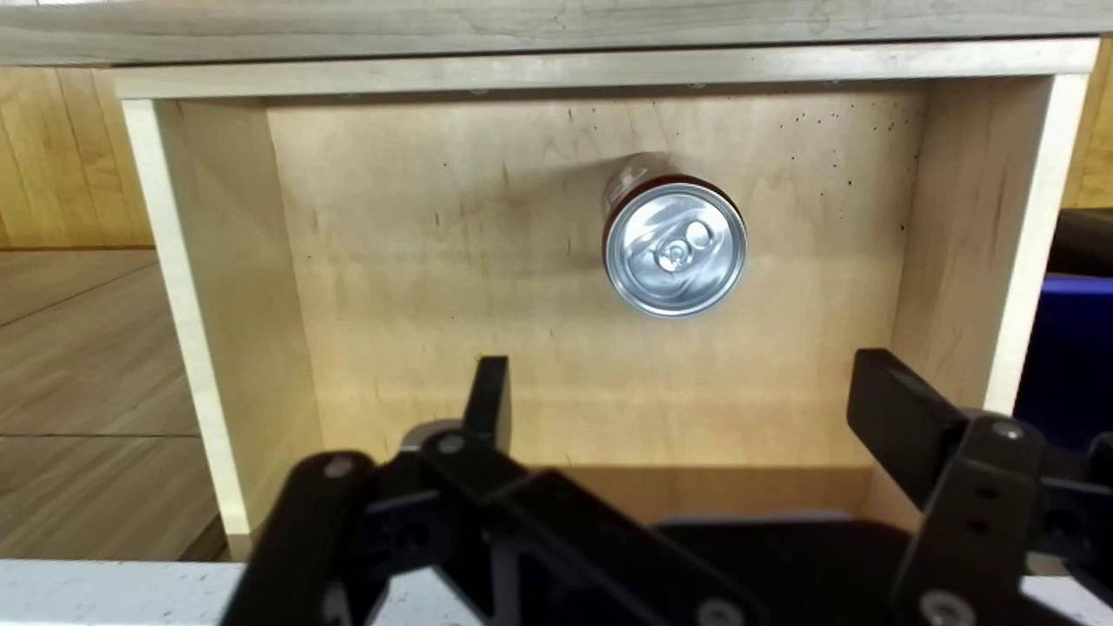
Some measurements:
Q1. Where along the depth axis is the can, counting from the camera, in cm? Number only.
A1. 24

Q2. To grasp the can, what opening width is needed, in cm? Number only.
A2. 5

